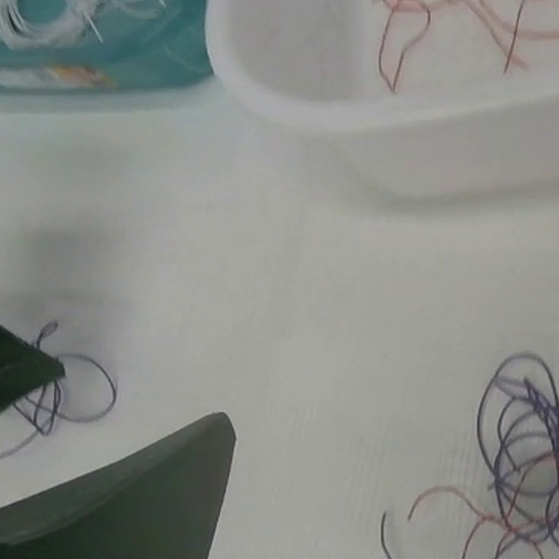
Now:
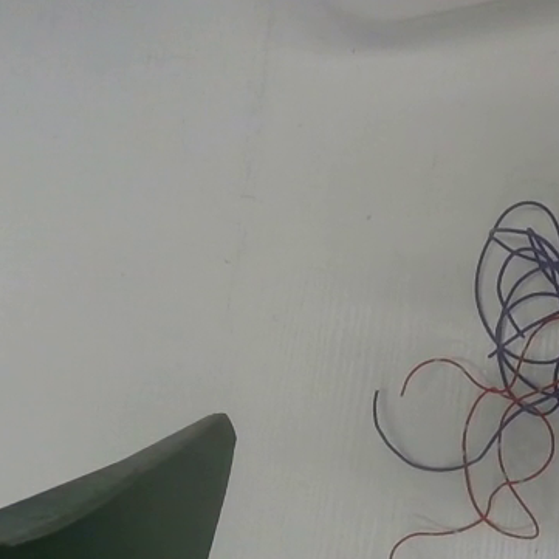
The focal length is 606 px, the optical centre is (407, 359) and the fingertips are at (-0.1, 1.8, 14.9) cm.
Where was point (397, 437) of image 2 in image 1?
[401, 558]
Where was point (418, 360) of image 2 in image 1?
[424, 487]
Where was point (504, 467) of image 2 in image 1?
out of view
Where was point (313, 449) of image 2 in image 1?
out of view
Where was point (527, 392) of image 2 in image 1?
[522, 522]
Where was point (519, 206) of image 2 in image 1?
[518, 357]
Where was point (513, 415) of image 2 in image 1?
[508, 543]
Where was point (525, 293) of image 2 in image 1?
[521, 432]
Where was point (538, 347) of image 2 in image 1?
[532, 481]
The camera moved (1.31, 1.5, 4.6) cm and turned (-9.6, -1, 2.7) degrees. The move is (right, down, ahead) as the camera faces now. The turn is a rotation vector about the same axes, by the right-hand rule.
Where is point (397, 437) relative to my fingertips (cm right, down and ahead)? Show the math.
In image 1: (401, 558)
Lens distortion: small
Corrected for the turn = (401, 558) rotated by (9.6, 1, -2.7) degrees = (418, 450)
Parallax in x = 418 - 397 = 21 px
Pixels from centre = 418 - 407 = 11 px
Depth = (focal length * move right - pixels from centre * move ahead) / parallax = (606 * 1.31 - 11 * 4.6) / 21 = (793.86 - 50.6) / 21 = 743.26 / 21 = 35.4 cm
Right of the camera = (x - centre x) * depth / focal length = (397 - 407) * 35.4 / 606 = -0.6 cm
Down from the camera = (y - centre y) * depth / focal length = (437 - 359) * 35.4 / 606 = 4.6 cm
From the fingertips = (right, down, depth) - fingertips = (-0.6, 4.6, 35.4) - (-0.1, 1.8, 14.9) = (-0.5, 2.8, 20.5) cm
Between the fingers? no
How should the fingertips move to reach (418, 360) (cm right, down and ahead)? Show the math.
In image 1: (424, 487)
Lens distortion: small
Corrected for the turn = (424, 487) rotated by (9.6, 1, -2.7) degrees = (438, 383)
Parallax in y = 383 - 360 = 23 px
Pixels from centre = 383 - 359 = 24 px
Depth = (focal length * move down - pixels from centre * move ahead) / parallax = (606 * 1.5 - 24 * 4.6) / 23 = (909 - 110.4) / 23 = 798.6 / 23 = 34.7 cm
Right of the camera = (x - centre x) * depth / focal length = (418 - 407) * 34.7 / 606 = 0.6 cm
Down from the camera = (y - centre y) * depth / focal length = (360 - 359) * 34.7 / 606 = 0.1 cm
From the fingertips = (right, down, depth) - fingertips = (0.6, 0.1, 34.7) - (-0.1, 1.8, 14.9) = (0.7, -1.7, 19.8) cm
Between the fingers? no
